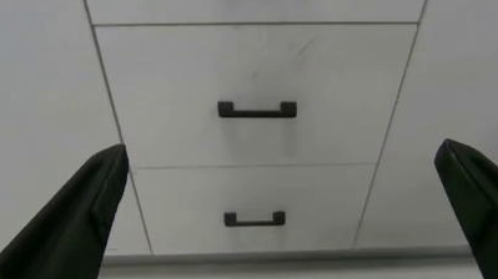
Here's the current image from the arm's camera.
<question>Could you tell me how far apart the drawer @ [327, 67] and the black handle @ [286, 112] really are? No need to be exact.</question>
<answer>0.08 m</answer>
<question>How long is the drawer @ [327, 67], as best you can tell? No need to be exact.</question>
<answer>0.37 m</answer>
